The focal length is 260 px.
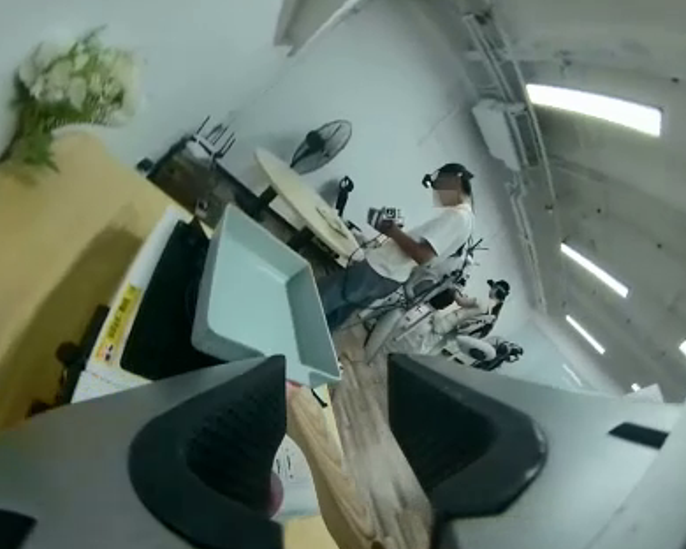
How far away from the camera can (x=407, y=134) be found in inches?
116.11

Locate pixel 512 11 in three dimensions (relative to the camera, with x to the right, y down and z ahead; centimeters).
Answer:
(156.6, -223.8, 141.9)

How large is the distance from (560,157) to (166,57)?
419.2cm

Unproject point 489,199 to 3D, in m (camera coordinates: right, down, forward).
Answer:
(2.403, -1.151, 3.900)

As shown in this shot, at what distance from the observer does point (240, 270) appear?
31.3 centimetres

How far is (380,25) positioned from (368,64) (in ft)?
1.54

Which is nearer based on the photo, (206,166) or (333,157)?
(206,166)

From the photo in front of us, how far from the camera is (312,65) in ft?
7.28

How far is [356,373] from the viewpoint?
2.22 m

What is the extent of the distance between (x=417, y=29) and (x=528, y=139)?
1.84 meters

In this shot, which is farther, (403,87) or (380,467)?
(403,87)

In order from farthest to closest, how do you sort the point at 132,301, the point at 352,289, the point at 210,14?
the point at 352,289 → the point at 210,14 → the point at 132,301

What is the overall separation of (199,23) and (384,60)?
2.81 metres

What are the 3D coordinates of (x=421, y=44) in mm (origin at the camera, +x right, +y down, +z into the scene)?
(945, -2592, 2301)

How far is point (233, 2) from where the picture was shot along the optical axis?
0.39 m

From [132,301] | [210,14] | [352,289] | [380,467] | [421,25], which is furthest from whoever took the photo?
[421,25]

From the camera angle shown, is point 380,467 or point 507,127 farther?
point 507,127

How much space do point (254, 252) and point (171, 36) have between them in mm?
460

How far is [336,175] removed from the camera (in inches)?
119.37

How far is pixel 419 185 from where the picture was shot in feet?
11.22

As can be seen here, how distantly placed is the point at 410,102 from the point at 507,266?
397.2cm

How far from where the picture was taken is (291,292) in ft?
1.23

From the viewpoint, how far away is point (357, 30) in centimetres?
208.9
